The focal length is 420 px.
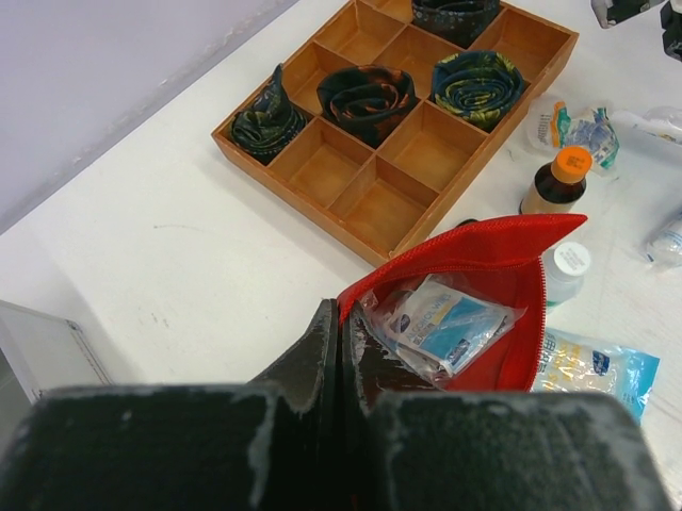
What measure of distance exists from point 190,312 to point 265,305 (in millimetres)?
84

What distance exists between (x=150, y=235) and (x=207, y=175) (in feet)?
0.323

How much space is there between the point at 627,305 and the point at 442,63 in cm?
30.3

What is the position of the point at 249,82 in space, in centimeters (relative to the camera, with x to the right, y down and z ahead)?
(-13.2, -23.2, 55.8)

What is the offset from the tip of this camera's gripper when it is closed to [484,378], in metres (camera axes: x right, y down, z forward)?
(0.070, 0.042, 0.056)

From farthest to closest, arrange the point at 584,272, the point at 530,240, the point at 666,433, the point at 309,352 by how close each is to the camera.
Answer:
the point at 666,433, the point at 584,272, the point at 530,240, the point at 309,352

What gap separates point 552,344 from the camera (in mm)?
375

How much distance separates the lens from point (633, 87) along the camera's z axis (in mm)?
478

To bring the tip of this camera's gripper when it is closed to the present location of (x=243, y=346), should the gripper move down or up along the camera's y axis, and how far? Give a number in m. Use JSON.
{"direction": "down", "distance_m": 0.074}

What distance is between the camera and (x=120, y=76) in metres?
0.508

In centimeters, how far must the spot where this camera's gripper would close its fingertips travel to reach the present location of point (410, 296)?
7.5

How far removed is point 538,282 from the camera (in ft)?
0.647

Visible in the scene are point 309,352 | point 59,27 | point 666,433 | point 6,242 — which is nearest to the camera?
point 309,352

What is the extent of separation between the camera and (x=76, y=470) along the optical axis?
30 millimetres

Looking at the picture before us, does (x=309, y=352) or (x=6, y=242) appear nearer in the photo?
(x=309, y=352)

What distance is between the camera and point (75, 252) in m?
0.490

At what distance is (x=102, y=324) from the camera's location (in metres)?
0.452

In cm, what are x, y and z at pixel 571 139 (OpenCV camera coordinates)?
(23.9, -12.2, 43.9)

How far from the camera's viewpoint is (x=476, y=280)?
0.207 metres

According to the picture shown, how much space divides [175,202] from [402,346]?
1.275 ft

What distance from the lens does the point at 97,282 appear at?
472mm

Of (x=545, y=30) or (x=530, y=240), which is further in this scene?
(x=545, y=30)

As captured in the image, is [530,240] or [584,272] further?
[584,272]

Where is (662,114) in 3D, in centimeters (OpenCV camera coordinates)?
(35.2, -15.7, 46.0)

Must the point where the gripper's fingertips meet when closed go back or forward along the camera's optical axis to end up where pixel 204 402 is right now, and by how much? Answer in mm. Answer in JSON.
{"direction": "back", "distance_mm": 116}

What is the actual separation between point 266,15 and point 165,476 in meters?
0.681

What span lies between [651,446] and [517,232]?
12.33 inches
